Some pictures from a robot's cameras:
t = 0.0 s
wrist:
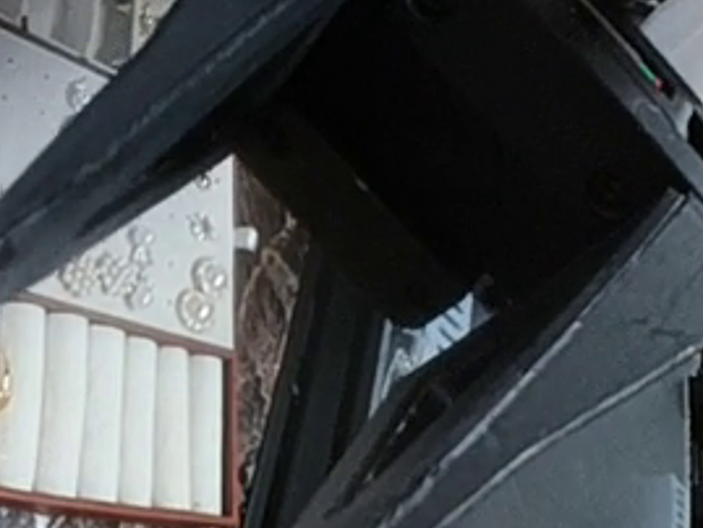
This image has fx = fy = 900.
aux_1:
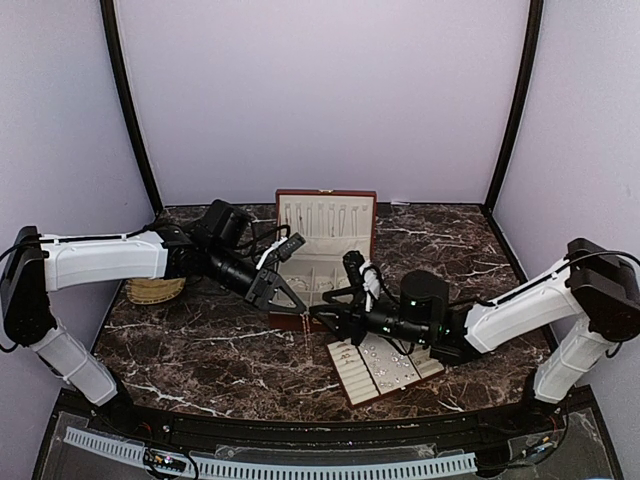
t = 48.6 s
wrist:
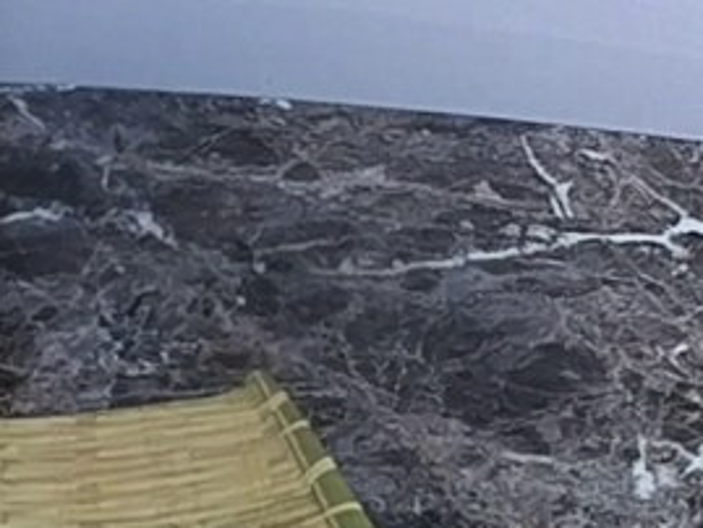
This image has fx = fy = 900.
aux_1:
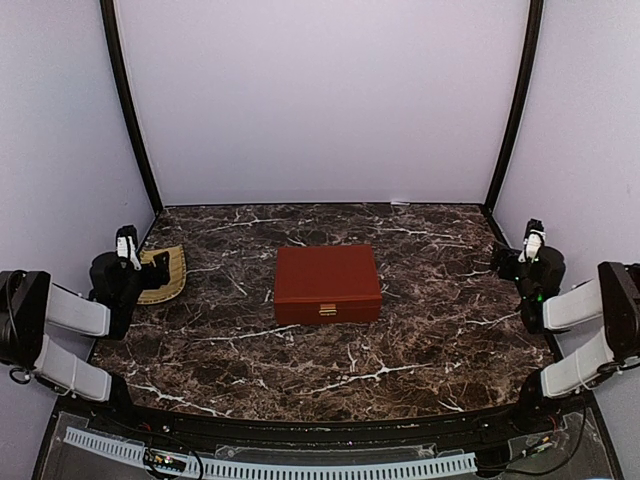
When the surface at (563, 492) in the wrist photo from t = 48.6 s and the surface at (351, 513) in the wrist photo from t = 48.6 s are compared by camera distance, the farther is the surface at (563, 492) in the wrist photo from t = 48.6 s.
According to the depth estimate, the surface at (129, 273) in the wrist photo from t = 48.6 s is thirty-four centimetres from the camera.
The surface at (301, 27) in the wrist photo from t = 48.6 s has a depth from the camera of forty-seven centimetres.
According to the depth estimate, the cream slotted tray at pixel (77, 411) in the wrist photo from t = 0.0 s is twenty-six centimetres from the camera.
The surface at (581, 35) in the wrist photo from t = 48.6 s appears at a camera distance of forty-eight centimetres.
